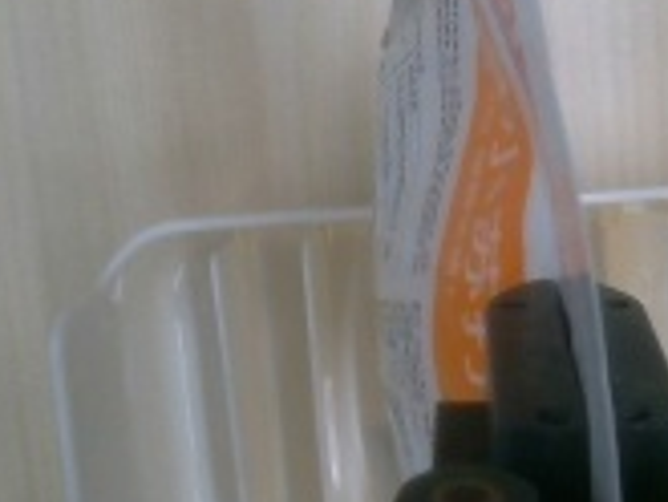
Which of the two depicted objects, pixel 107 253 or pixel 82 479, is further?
pixel 107 253

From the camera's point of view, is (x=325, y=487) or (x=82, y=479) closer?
(x=82, y=479)

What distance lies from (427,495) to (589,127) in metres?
0.260

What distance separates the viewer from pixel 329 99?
30.9 cm

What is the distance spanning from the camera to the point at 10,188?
1.023 feet

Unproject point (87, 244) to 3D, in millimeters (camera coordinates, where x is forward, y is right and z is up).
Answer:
(314, -81, 2)

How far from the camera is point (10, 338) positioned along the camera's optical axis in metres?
0.317

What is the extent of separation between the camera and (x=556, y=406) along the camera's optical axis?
3.25 inches

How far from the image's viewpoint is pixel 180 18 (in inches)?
12.05

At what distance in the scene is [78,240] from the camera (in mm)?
313

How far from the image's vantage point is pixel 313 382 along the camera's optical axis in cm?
31.5

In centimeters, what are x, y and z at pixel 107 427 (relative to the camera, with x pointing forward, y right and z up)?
(26.0, -6.3, -5.0)

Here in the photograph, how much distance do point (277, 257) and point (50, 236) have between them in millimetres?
75

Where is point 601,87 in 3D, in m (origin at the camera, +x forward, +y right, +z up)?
(0.308, 0.096, 0.059)

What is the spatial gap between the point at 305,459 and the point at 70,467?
11.1cm

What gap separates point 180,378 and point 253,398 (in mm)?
26

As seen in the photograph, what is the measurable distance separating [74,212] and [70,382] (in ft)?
0.321

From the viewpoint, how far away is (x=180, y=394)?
31.6cm

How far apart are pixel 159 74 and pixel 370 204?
3.21 inches

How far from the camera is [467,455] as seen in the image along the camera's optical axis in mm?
85

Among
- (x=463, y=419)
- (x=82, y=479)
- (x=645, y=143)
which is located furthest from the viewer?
(x=645, y=143)

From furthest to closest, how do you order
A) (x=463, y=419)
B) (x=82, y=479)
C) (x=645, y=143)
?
1. (x=645, y=143)
2. (x=82, y=479)
3. (x=463, y=419)
